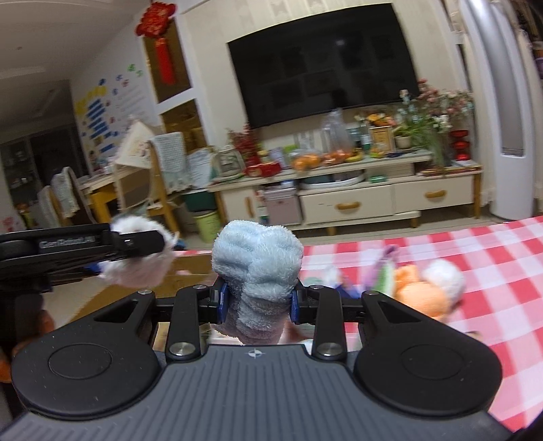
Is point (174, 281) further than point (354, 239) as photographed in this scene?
No

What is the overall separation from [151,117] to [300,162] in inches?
57.40

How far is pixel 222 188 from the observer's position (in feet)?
5.40

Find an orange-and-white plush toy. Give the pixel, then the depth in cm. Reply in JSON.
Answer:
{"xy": [428, 288], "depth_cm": 25.4}

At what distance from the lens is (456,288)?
244 mm

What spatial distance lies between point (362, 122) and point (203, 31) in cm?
137.6

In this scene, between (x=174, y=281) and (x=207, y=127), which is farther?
(x=207, y=127)

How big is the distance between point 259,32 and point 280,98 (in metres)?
0.51

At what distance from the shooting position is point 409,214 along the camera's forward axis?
1.24 metres

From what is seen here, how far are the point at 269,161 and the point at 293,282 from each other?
5.139ft

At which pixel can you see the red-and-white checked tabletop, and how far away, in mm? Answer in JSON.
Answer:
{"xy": [458, 258], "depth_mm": 340}

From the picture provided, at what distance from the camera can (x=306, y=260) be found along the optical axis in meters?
0.51

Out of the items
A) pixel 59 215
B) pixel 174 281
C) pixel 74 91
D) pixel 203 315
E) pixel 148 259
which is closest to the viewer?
pixel 203 315

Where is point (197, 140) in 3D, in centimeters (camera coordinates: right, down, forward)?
(-52.8, -59.3, 197.7)

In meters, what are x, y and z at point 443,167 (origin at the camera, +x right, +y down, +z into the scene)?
(1.020, -0.250, 1.112)

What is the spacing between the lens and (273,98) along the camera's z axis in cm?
155.1

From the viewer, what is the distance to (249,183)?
155.5cm

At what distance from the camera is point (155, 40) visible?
163.2cm

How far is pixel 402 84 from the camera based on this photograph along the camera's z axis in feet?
3.98
